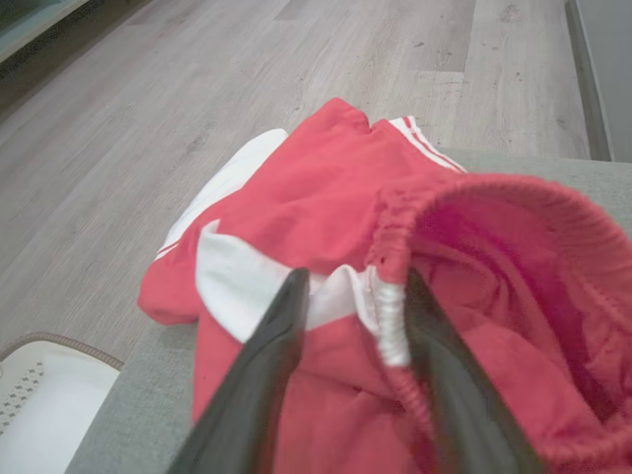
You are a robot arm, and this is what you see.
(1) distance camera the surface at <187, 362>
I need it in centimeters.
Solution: 17.7 cm
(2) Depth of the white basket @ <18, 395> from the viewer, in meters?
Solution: 0.487 m
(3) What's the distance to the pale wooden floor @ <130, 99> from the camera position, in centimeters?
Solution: 116.1 cm
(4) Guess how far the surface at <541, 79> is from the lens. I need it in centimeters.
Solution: 79.1 cm
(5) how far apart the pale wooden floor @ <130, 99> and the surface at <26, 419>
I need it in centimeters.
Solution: 101.9 cm
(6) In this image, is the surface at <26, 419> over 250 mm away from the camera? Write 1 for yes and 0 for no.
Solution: 1
